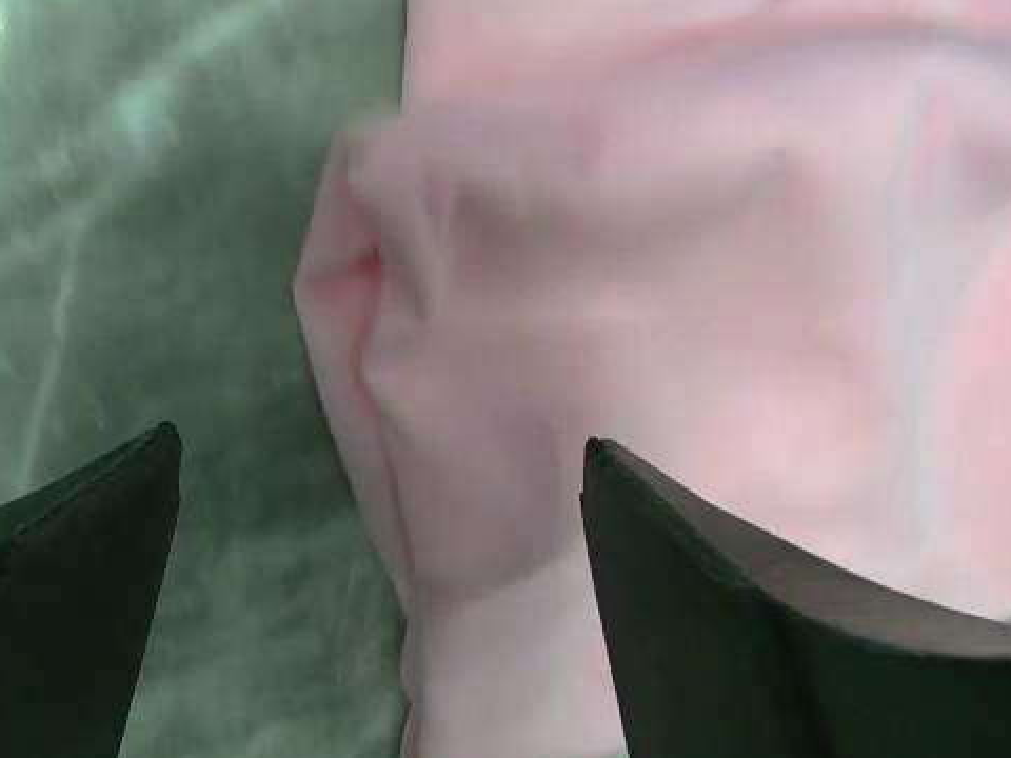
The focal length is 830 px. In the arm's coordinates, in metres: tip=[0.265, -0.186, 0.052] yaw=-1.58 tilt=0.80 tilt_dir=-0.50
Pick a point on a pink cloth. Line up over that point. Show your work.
Pink cloth: pixel (725, 175)
Where the gripper would land: (326, 414)
Offset right in the image ~ 0.071 m
Offset up in the image ~ 0.050 m
Image right, in the arm's axes = (cos(yaw), sin(yaw)) = (cos(-1.58), sin(-1.58)) = (-0.009, -1.000)
Image up, in the arm's axes = (-sin(yaw), cos(yaw)) = (1.000, -0.009)
Move = offset right * image right + offset up * image up = 0.071 * (-0.009, -1.000) + 0.050 * (1.000, -0.009) = (0.049, -0.071) m
Target = tip + move = (0.265, -0.186) + (0.049, -0.071) = (0.314, -0.257) m
Length of the move = sqrt(0.049**2 + (-0.071)**2) = 0.086 m
Lined up before moving (within 0.02 m)? 0.086 >= 0.02, so no
